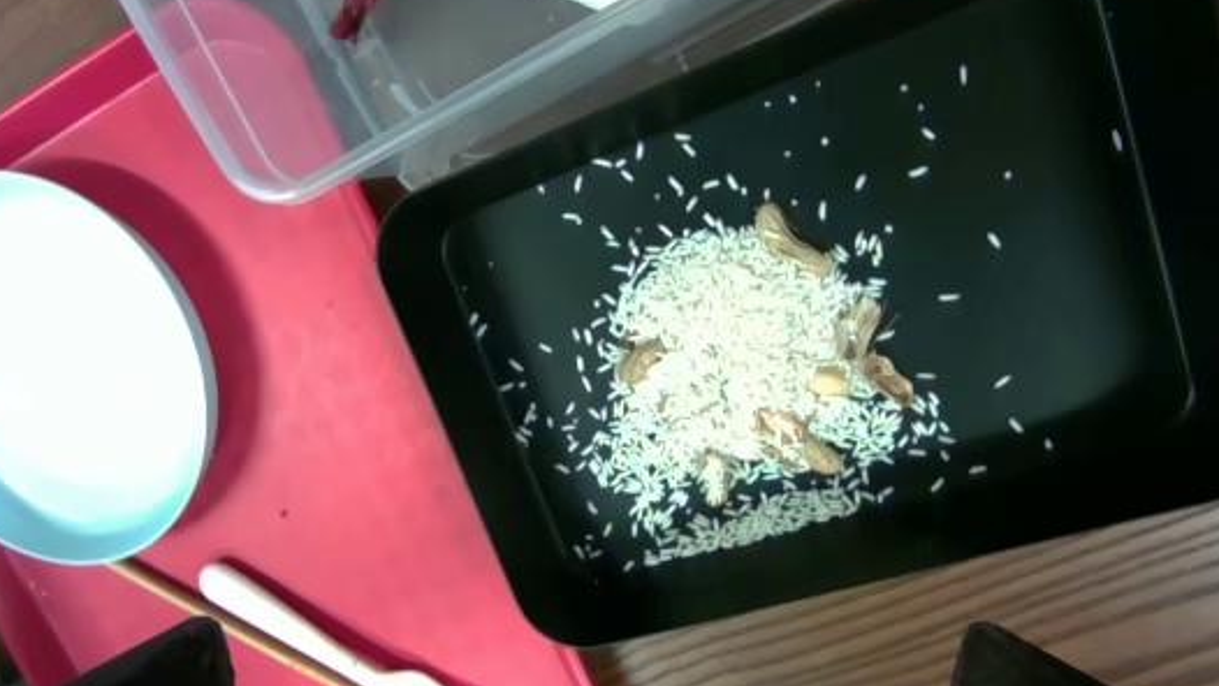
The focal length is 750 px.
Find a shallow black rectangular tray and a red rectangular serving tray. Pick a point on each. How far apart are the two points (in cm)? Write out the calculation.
Shallow black rectangular tray: pixel (1120, 309), depth ~ 26.3 cm
Red rectangular serving tray: pixel (332, 508), depth ~ 34.8 cm
Offset in the image plane ~ 31.8 cm
Depth offset = 34.8 - 26.3 = 8.5 cm
Total distance = sqrt(offset in the image plane**2 + depth offset**2) = sqrt(31.8**2 + 8.5**2) = 32.9 cm
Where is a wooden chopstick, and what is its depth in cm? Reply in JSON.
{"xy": [137, 571], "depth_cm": 37.4}
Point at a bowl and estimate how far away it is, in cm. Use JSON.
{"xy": [38, 358], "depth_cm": 35.8}
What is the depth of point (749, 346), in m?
0.284
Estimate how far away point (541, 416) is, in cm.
31.6
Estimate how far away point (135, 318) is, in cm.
34.1
